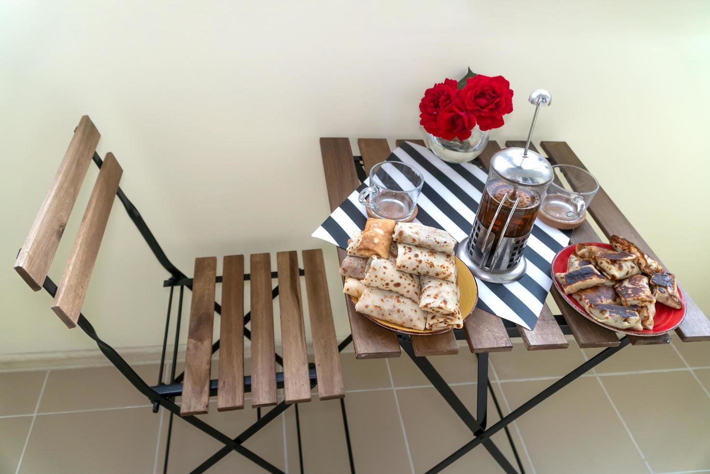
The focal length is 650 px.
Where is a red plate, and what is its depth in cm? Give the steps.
Location: (661, 310)
Edge pixels: (552, 266), (674, 328)
Size in the image = sqrt((674 - 552)^2 + (328 - 266)^2) = 137 px
Real size: about 18.8 cm
Distance from the camera = focal length * real size / size in the image = 650 * 18.8 / 137 = 89.2 cm
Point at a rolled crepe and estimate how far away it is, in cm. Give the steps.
Location: (391, 307)
Edge pixels: (360, 297), (426, 320)
Size in the image = sqrt((426 - 360)^2 + (320 - 297)^2) = 70 px
Real size: about 9.2 cm
Distance from the camera = focal length * real size / size in the image = 650 * 9.2 / 70 = 85.4 cm
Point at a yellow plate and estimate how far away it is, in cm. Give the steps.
Location: (463, 302)
Edge pixels: (387, 328), (478, 288)
Size in the image = sqrt((478 - 387)^2 + (328 - 288)^2) = 99 px
Real size: about 13.7 cm
Distance from the camera = focal length * real size / size in the image = 650 * 13.7 / 99 = 89.9 cm
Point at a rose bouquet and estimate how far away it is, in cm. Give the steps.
Location: (464, 111)
Edge pixels: (430, 134), (509, 82)
Size in the image = sqrt((509 - 430)^2 + (134 - 82)^2) = 95 px
Real size: about 14.9 cm
Distance from the camera = focal length * real size / size in the image = 650 * 14.9 / 95 = 101.9 cm
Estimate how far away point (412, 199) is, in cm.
101.9
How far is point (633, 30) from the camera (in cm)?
112.8
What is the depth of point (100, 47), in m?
1.02
